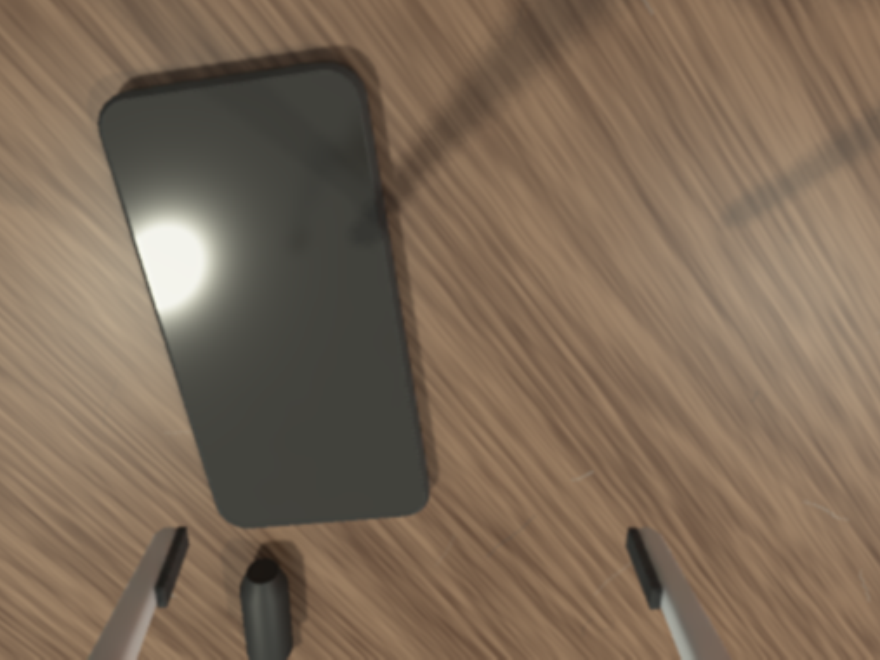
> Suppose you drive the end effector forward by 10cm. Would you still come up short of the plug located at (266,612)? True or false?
false
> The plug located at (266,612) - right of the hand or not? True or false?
false
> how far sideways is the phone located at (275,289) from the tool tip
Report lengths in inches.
left 1.4in
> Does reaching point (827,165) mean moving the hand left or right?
right
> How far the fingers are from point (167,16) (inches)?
5.3in
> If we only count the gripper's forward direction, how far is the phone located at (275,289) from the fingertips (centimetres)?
7.1cm
